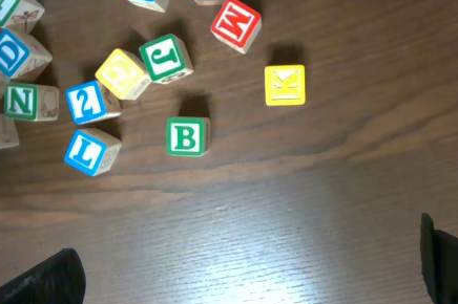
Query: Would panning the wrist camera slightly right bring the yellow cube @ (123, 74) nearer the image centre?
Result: no
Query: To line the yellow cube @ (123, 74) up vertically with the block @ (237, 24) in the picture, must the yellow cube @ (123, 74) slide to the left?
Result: no
